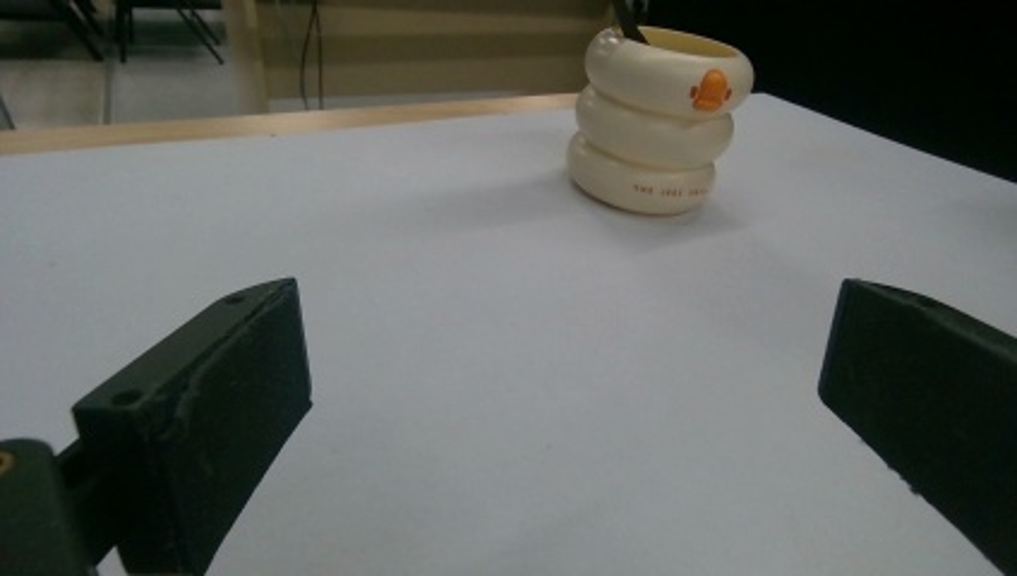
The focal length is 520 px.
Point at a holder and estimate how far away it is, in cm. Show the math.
Position in the image: (658, 116)
Edges: (578, 97), (729, 143)
Size in the image = √((729 − 578)² + (143 − 97)²) = 158 px
Actual size ≈ 10.0 cm
Distance = focal length × actual size ÷ size in the image = 520 × 10.0 ÷ 158 = 32.9 cm
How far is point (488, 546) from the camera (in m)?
0.16
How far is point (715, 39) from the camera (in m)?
1.41
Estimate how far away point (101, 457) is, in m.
0.06
